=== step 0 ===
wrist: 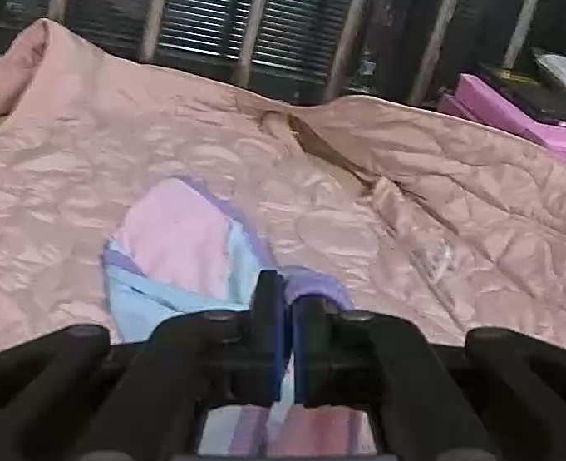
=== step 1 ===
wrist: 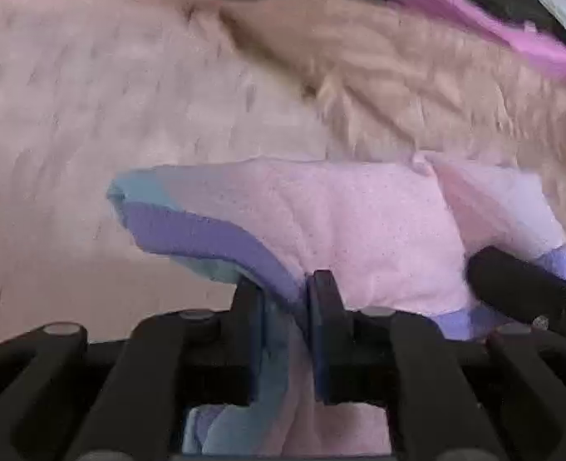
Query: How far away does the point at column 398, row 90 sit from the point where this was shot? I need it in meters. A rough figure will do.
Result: Its depth is about 0.63 m.
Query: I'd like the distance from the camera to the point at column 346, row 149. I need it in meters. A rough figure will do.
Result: About 0.56 m from the camera.
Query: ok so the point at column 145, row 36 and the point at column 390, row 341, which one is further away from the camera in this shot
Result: The point at column 145, row 36, it's more distant.
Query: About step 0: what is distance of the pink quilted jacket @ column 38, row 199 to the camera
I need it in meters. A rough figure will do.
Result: Estimated at 0.54 m.
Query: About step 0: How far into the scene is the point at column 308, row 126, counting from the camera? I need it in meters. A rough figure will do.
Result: The depth is 0.78 m.
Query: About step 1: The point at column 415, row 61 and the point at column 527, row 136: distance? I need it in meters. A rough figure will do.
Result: Roughly 0.14 m.
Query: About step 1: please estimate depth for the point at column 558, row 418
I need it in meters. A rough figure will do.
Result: About 0.07 m.
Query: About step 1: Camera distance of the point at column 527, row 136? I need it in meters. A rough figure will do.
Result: Close to 0.57 m.
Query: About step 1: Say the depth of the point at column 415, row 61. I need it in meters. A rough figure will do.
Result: Close to 0.62 m.
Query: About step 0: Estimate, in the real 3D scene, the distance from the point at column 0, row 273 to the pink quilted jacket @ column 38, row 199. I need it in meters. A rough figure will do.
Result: 0.12 m or so.
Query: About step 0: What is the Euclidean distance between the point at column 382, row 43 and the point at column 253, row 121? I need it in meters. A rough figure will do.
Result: Approximately 0.26 m.
